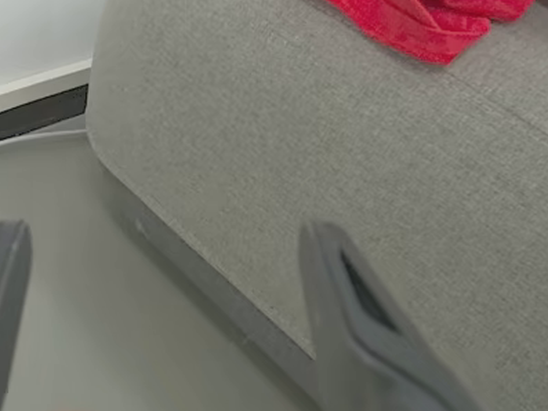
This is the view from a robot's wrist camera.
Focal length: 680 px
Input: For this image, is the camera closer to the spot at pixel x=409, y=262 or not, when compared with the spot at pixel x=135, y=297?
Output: Yes.
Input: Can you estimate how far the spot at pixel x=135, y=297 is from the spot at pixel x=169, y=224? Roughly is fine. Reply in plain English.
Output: It's about 10 centimeters.
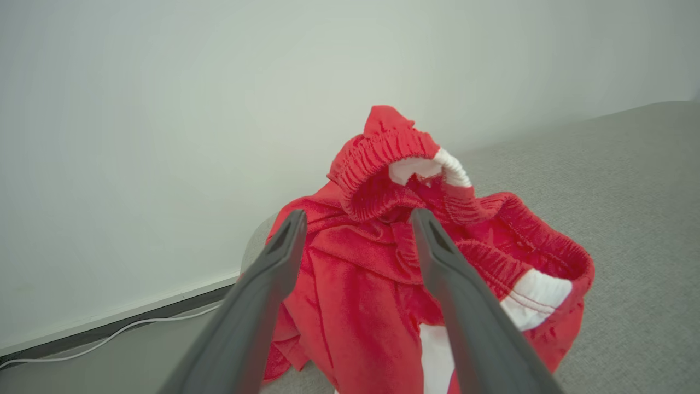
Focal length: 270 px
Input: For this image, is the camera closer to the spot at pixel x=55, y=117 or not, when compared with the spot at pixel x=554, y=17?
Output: Yes.
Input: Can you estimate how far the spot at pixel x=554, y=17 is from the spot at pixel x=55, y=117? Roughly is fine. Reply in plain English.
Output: It's about 79 centimeters.
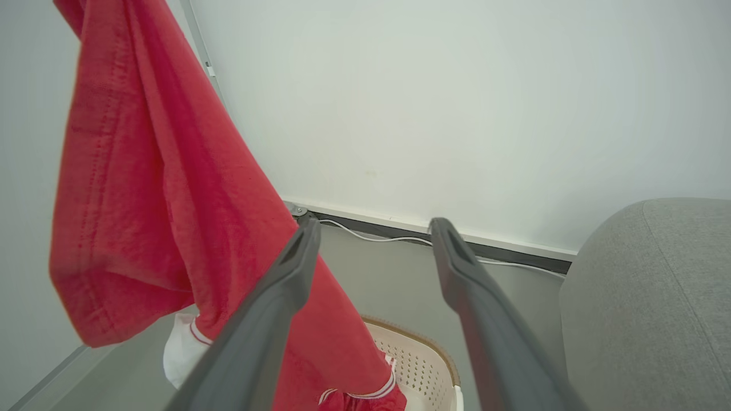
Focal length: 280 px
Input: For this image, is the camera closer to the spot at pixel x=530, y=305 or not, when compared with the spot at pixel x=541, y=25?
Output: No.
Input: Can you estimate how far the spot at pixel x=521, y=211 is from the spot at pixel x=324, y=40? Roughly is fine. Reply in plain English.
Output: It's about 54 centimeters.
